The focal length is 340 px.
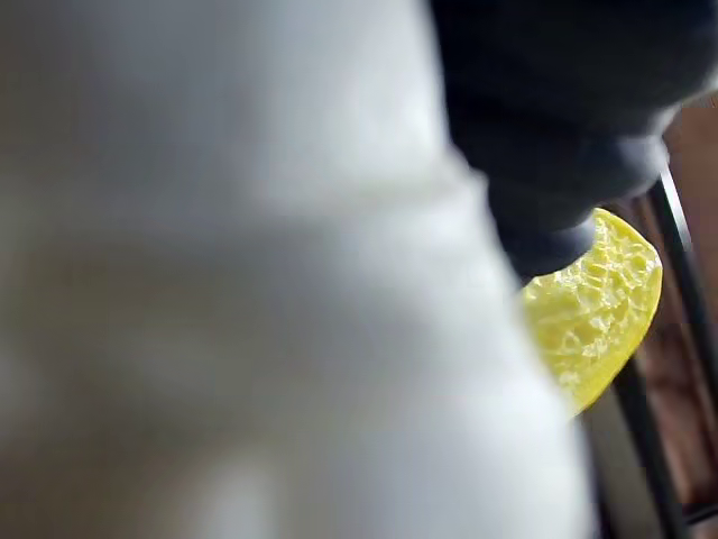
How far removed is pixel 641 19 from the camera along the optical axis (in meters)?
0.050

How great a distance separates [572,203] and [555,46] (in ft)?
0.087

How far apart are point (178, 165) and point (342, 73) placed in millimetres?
22

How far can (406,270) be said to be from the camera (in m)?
0.041

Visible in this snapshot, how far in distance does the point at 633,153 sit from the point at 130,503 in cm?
9.8

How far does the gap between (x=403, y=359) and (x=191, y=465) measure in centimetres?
2.4

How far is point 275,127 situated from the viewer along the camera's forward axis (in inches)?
1.45

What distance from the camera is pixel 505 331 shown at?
49 mm

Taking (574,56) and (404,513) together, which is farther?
(574,56)

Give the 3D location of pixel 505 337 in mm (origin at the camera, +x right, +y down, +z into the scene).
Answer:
(20, 8, 49)

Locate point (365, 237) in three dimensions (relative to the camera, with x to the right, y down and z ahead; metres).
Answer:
(0.000, -0.005, 0.040)

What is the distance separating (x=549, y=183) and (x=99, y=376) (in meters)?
0.065

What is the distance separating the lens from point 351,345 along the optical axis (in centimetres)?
3.8

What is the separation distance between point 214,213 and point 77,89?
0.052 feet

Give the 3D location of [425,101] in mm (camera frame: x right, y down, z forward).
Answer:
(11, -34, 64)

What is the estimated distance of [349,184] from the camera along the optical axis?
0.040 metres

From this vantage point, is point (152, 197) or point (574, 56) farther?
point (574, 56)

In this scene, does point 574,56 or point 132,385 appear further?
point 574,56

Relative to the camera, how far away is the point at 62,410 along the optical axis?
33 millimetres

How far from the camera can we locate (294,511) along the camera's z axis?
0.034m

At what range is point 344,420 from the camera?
36 millimetres
